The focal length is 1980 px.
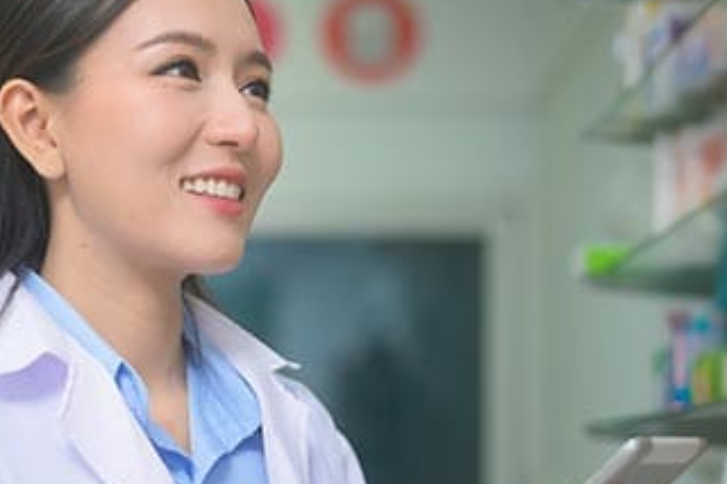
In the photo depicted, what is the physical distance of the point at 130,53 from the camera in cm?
173

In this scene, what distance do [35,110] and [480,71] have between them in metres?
5.44

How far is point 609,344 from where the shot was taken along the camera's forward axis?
5201mm

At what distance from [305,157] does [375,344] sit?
712mm

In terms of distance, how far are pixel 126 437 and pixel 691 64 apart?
87 centimetres

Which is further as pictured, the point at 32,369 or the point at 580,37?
the point at 580,37

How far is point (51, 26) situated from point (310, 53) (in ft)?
17.6

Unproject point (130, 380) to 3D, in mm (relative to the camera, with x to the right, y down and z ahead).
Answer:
(-212, 126, 1793)

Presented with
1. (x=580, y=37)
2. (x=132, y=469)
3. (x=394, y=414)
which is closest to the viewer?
(x=132, y=469)

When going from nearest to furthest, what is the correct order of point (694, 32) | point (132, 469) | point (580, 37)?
1. point (132, 469)
2. point (694, 32)
3. point (580, 37)

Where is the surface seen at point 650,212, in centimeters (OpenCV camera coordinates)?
(42, -4, 292)

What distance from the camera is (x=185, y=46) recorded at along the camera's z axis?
173 cm

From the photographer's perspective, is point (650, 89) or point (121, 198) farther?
point (650, 89)

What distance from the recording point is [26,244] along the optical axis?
186 cm

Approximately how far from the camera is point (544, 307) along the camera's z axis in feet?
22.6

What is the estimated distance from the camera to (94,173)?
1.74m

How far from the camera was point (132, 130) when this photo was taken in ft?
5.58

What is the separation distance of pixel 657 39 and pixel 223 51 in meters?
0.83

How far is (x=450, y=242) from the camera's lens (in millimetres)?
7147

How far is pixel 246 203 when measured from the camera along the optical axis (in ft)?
5.67

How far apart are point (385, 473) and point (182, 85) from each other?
17.8 ft

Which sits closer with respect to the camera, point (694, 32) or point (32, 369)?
point (32, 369)

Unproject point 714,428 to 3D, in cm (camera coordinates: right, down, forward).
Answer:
(37, 20, 209)
